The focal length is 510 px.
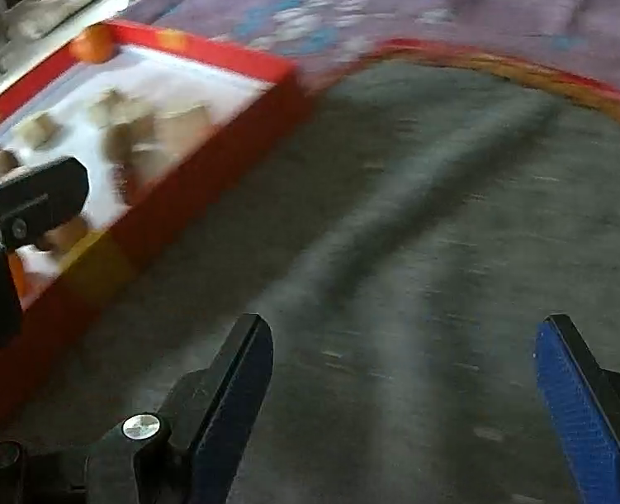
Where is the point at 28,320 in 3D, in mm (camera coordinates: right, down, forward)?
(-116, 30, 185)

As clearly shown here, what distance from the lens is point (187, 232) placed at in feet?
0.75

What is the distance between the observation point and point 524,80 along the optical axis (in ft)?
0.75

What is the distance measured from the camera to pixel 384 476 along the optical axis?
0.480ft

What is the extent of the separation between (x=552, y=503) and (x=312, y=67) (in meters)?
0.26

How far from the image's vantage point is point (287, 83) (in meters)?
0.24

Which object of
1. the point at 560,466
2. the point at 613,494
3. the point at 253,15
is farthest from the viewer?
the point at 253,15

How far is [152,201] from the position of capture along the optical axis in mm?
210

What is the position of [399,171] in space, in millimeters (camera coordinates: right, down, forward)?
(39, -35, 220)

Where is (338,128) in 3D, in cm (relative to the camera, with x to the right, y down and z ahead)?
(1.3, -6.1, 24.8)

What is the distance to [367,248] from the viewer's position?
200mm

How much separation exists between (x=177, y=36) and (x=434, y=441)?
0.29 meters

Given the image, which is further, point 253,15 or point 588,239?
point 253,15

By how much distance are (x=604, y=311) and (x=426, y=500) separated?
3.53 inches

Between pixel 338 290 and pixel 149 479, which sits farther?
pixel 338 290

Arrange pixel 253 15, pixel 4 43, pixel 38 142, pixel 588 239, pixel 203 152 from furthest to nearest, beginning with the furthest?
pixel 4 43
pixel 253 15
pixel 38 142
pixel 203 152
pixel 588 239

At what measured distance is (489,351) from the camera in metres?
0.16

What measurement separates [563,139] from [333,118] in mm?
114

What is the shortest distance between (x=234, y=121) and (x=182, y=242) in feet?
0.19

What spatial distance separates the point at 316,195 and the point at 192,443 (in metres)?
0.16

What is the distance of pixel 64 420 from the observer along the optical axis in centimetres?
18.2

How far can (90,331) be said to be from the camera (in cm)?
20.6

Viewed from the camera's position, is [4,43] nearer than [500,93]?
No
